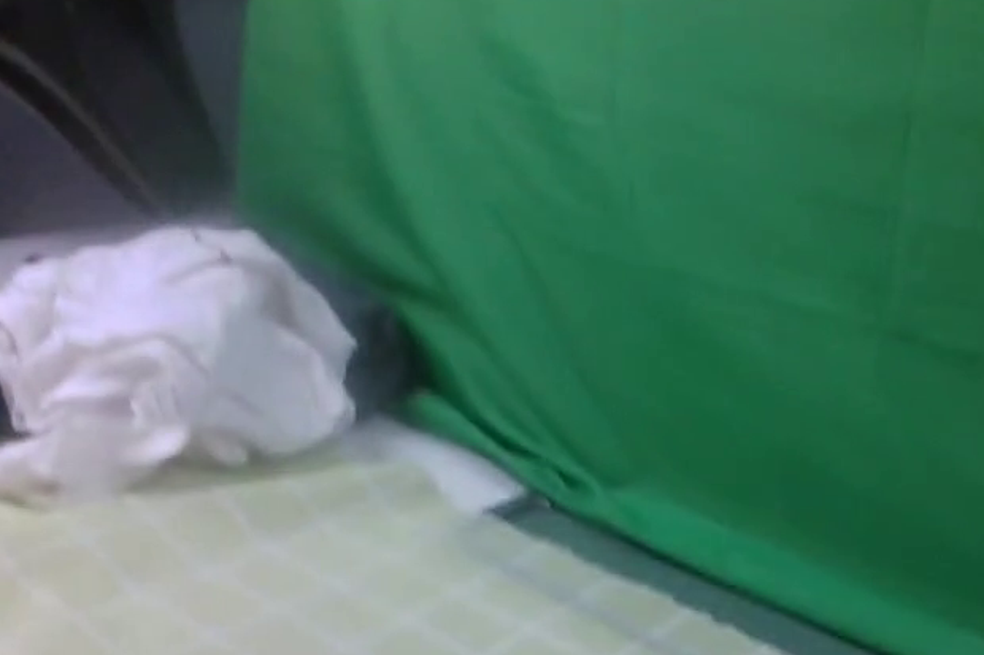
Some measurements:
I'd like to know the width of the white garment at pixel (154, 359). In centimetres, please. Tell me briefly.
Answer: The physical width of the white garment at pixel (154, 359) comes out to 19.1 cm.
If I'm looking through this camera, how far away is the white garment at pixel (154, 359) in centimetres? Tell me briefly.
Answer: The camera sees the white garment at pixel (154, 359) at a depth of 77.1 cm.
